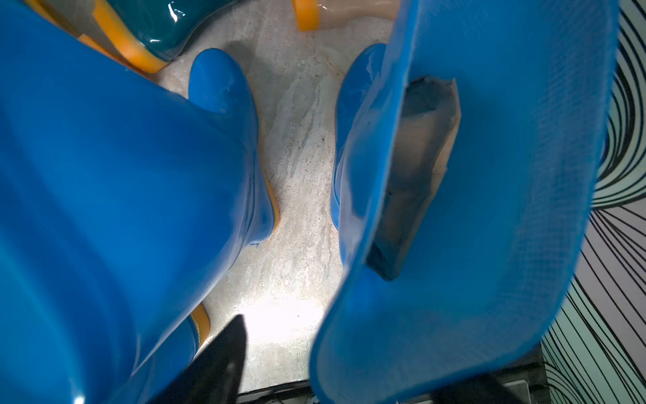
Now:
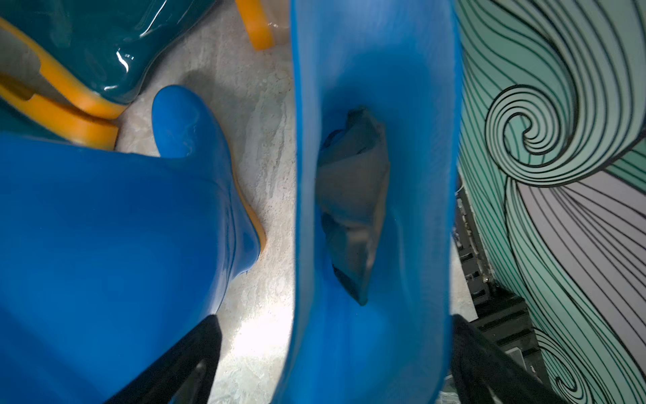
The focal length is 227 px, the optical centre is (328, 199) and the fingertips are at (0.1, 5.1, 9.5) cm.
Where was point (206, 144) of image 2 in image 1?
[239, 109]
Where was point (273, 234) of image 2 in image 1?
[288, 215]
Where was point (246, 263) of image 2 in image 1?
[259, 235]
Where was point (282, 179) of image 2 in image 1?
[305, 162]
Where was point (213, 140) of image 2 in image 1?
[245, 107]
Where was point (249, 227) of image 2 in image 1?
[267, 201]
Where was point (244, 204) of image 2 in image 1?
[264, 178]
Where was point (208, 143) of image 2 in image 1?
[240, 108]
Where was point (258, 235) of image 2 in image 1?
[274, 211]
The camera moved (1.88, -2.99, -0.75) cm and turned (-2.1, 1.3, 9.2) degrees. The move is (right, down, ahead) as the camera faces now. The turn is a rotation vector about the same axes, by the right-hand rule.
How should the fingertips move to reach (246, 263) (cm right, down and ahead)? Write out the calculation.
In image 1: (259, 235)
Lens distortion: small
Without the rotation = (259, 235) rotated by (2.1, -1.3, -9.2) degrees = (260, 238)
Disparity in y = 238 − 263 = -25 px
Pixels from centre = 238 − 199 = 39 px
Depth = (focal length × move down − pixels from centre × move ahead) ÷ disparity = (227 × (-2.99) − 39 × (-0.75)) ÷ (-25) = (-678.73 − (-29.25)) ÷ (-25) = -649.48 ÷ (-25) = 26.0 cm
Right of the camera ≈ -9.4 cm
Down from the camera ≈ 6.8 cm
Offset = (right, down, depth) − fingertips = (-9.4, 6.8, 26.0) − (0.1, 5.1, 9.5) = (-9.5, 1.7, 16.5) cm
Would closing now pinch that exact spot? no
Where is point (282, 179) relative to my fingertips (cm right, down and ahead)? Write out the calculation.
In image 1: (305, 162)
Lens distortion: small
Without the rotation = (305, 162) rotated by (2.1, -1.3, -9.2) degrees = (293, 158)
Disparity in y = 158 − 179 = -21 px
Pixels from centre = 158 − 199 = -41 px
Depth = (focal length × move down − pixels from centre × move ahead) ÷ disparity = (227 × (-2.99) − (-41) × (-0.75)) ÷ (-21) = (-678.73 − 30.75) ÷ (-21) = -709.48 ÷ (-21) = 33.8 cm
Right of the camera ≈ -6.8 cm
Down from the camera ≈ -2.8 cm
Offset = (right, down, depth) − fingertips = (-6.8, -2.8, 33.8) − (0.1, 5.1, 9.5) = (-6.9, -7.9, 24.3) cm
Would closing now pinch that exact spot? no
